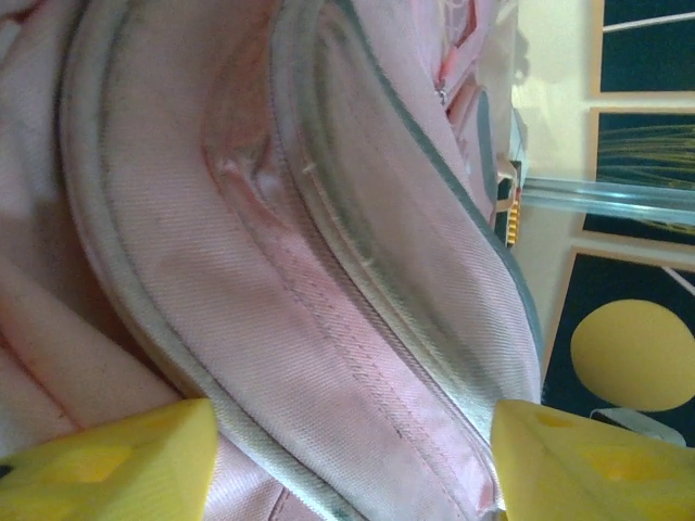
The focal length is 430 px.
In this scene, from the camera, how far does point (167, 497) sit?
69mm

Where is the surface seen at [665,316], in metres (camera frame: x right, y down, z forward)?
(0.516, 0.086, 0.687)

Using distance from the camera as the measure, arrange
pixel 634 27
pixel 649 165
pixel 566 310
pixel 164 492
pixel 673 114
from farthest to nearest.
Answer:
pixel 566 310
pixel 649 165
pixel 673 114
pixel 634 27
pixel 164 492

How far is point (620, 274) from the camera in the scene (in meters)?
0.730

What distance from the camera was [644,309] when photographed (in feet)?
2.301

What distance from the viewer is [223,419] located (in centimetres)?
8.8

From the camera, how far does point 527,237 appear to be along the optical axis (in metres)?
0.813

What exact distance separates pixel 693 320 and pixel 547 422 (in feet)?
2.566

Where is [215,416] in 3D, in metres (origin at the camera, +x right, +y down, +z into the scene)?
(-0.028, 0.033, 0.091)

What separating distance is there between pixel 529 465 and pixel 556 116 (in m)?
0.643

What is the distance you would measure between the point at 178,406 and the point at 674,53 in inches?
22.93

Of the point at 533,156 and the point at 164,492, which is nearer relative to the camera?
the point at 164,492

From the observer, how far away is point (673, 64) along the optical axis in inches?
18.13

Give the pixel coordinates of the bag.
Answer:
(326, 271)

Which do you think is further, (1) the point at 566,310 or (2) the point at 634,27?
(1) the point at 566,310

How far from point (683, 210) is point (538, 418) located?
2.647ft

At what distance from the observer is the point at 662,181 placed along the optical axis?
2.233 ft

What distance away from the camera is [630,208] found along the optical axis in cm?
73.1
